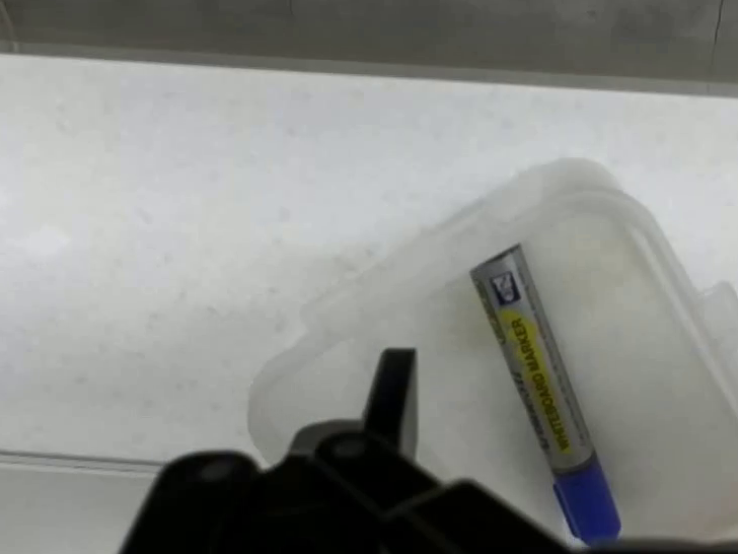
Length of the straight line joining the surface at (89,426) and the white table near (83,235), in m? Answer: 0.08
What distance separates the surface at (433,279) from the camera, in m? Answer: 0.26
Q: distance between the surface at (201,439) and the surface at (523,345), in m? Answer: 0.14
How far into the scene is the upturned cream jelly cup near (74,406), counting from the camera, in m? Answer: upturned cream jelly cup not visible
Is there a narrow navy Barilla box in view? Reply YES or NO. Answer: NO
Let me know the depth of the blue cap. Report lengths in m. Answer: 0.26
